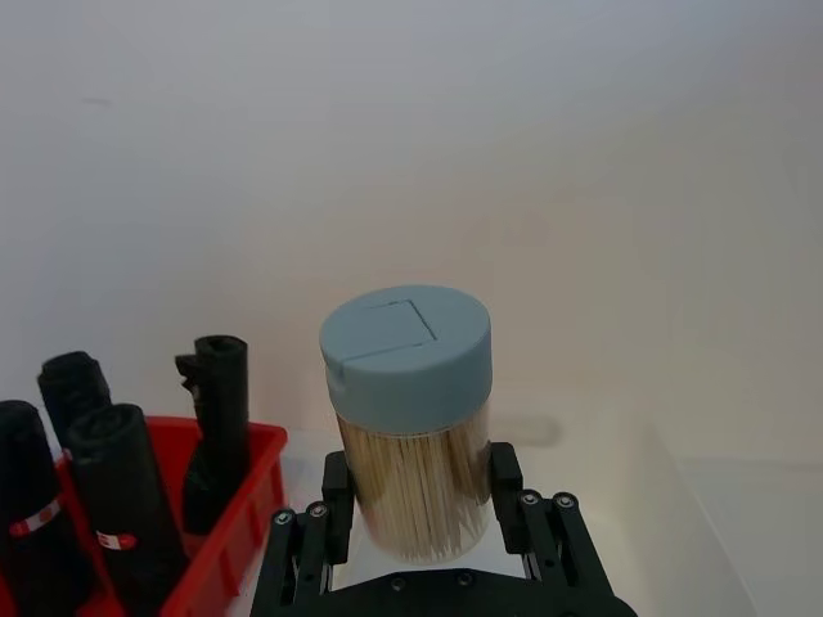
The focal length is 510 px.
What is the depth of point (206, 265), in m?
0.511
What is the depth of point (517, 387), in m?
0.420
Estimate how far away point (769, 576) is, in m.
0.379
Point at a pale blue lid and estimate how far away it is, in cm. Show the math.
Pixel: (406, 350)
Edge pixels: (325, 364), (490, 354)
Span in the image = √((490 - 325)² + (364 - 354)²) = 165 px
Physical span ≈ 4.2 cm
Depth = focal length × physical span / span in the image = 510 × 4.2 / 165 = 13.0 cm
